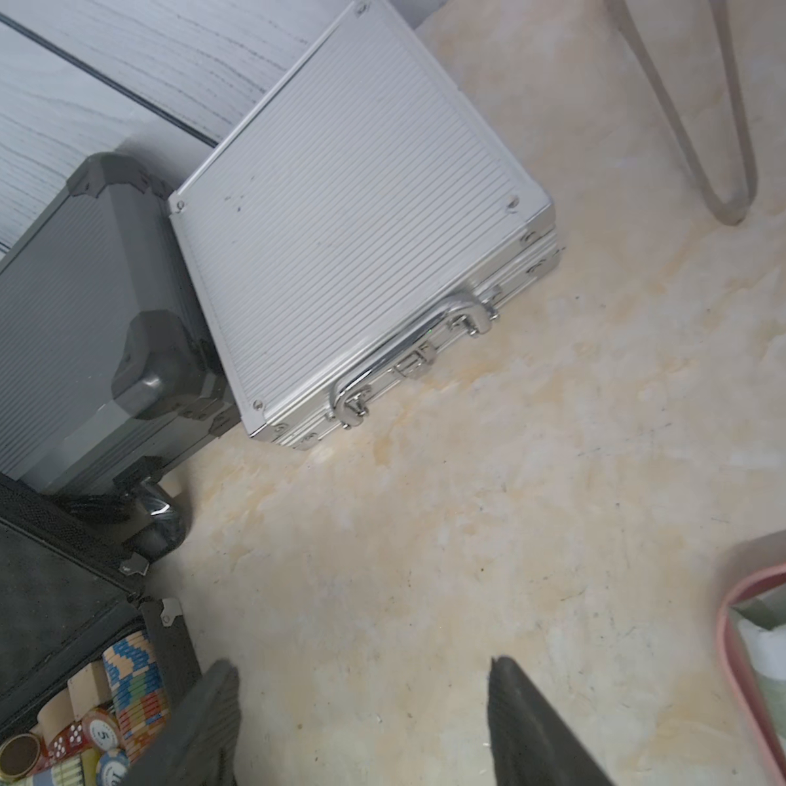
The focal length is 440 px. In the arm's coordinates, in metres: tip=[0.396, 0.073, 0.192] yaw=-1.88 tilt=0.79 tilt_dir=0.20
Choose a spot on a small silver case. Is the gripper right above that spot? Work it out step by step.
Small silver case: at (345, 225)
Where the gripper would land: (509, 565)
Gap right in the picture ≈ -0.077 m
Gap up in the picture ≈ 0.185 m
Picture right, in the arm's axes = (cos(yaw), sin(yaw)) = (cos(-1.88), sin(-1.88)) = (-0.304, -0.953)
Picture up, in the arm's axes = (-sin(yaw), cos(yaw)) = (0.953, -0.304)
Move = gap right * picture right + gap up * picture up = -0.077 * (-0.304, -0.953) + 0.185 * (0.953, -0.304) = (0.200, 0.017) m
Target = tip + move = (0.396, 0.073) + (0.200, 0.017) = (0.596, 0.090) m
Distance to move = sqrt(0.200^2 + 0.017^2) = 0.201 m
Lined up (within 0.02 m)? 0.201 >= 0.02, so no
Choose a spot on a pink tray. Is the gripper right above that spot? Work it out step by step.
Pink tray: at (726, 613)
Where the gripper would land: (509, 565)
Gap right in the picture ≈ 0.094 m
Gap up in the picture ≈ -0.013 m
Picture right, in the arm's axes = (cos(yaw), sin(yaw)) = (cos(-1.88), sin(-1.88)) = (-0.304, -0.953)
Picture up, in the arm's axes = (-sin(yaw), cos(yaw)) = (0.953, -0.304)
Move = gap right * picture right + gap up * picture up = 0.094 * (-0.304, -0.953) + (-0.013) * (0.953, -0.304) = (-0.041, -0.086) m
Target = tip + move = (0.396, 0.073) + (-0.041, -0.086) = (0.355, -0.013) m
Distance to move = sqrt((-0.041)^2 + (-0.086)^2) = 0.095 m
Lined up (within 0.02 m)? 0.095 >= 0.02, so no
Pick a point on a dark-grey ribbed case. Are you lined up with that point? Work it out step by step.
Dark-grey ribbed case: at (53, 340)
Where the gripper would land: (509, 565)
Gap right in the picture ≈ -0.290 m
Gap up in the picture ≈ 0.136 m
Picture right, in the arm's axes = (cos(yaw), sin(yaw)) = (cos(-1.88), sin(-1.88)) = (-0.304, -0.953)
Picture up, in the arm's axes = (-sin(yaw), cos(yaw)) = (0.953, -0.304)
Move = gap right * picture right + gap up * picture up = -0.290 * (-0.304, -0.953) + 0.136 * (0.953, -0.304) = (0.218, 0.235) m
Target = tip + move = (0.396, 0.073) + (0.218, 0.235) = (0.614, 0.308) m
Distance to move = sqrt(0.218^2 + 0.235^2) = 0.321 m
Lined up (within 0.02 m)? 0.321 >= 0.02, so no
